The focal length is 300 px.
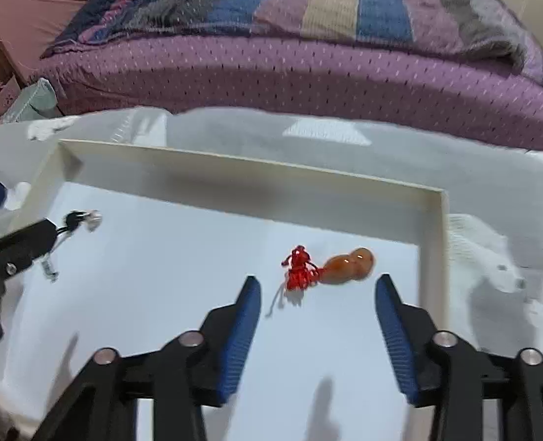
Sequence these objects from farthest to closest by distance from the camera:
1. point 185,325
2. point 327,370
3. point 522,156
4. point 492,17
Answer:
point 492,17 → point 522,156 → point 185,325 → point 327,370

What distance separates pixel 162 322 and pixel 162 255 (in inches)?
1.87

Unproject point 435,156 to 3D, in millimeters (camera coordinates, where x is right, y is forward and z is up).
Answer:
(134, 220, 52)

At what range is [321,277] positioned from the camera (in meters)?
0.186

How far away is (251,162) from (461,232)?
0.156m

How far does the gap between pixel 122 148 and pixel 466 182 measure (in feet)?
0.910

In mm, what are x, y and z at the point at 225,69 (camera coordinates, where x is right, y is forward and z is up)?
(-148, 807, 437)

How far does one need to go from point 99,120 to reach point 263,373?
293mm

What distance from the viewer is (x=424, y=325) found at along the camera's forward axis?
0.250ft

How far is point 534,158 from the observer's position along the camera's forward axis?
0.213 meters

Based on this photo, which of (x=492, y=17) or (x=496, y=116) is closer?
(x=496, y=116)

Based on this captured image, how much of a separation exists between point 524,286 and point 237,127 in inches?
10.44

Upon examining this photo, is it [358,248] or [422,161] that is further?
[422,161]

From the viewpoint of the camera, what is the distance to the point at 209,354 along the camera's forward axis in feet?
0.242

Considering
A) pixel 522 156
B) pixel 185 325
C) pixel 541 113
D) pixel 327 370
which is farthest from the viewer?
pixel 541 113

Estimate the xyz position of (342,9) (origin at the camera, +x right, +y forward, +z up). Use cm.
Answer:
(19.6, 75.3, 65.2)

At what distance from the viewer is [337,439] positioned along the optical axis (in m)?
0.142

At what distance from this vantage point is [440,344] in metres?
0.064

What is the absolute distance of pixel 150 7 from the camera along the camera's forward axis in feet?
3.115

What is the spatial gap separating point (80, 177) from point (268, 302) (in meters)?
0.214

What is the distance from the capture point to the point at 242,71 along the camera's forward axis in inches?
31.45

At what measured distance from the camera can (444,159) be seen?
21.8 centimetres

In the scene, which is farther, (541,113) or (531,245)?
(541,113)
